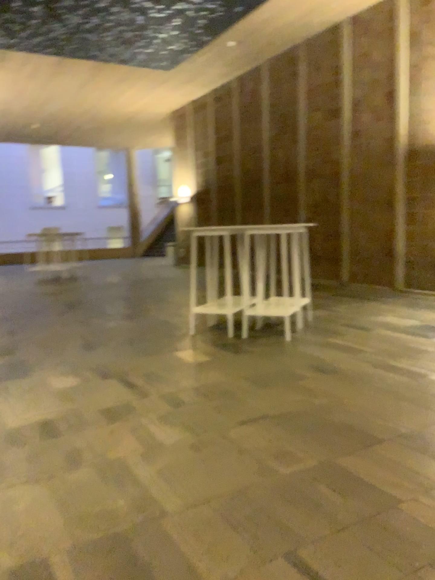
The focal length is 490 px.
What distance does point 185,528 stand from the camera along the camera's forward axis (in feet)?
6.24

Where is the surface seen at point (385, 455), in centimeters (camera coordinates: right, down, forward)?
(85, 86, 245)

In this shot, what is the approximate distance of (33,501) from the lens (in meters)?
2.13

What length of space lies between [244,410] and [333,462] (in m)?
0.82

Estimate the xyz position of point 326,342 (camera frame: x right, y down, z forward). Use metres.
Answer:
(1.08, 0.58, 4.79)

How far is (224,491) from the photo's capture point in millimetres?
2162

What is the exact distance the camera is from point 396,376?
370 centimetres

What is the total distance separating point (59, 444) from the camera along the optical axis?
2.70 m

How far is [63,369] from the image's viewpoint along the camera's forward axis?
4059 millimetres

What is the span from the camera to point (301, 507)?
2.02m

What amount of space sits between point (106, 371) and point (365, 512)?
2513 mm

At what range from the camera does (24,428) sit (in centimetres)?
293

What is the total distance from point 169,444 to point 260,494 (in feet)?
2.27

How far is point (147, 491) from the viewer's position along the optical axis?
2.18m

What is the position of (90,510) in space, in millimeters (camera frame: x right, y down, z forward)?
(-529, 949, 2045)

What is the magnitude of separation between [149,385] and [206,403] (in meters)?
0.58
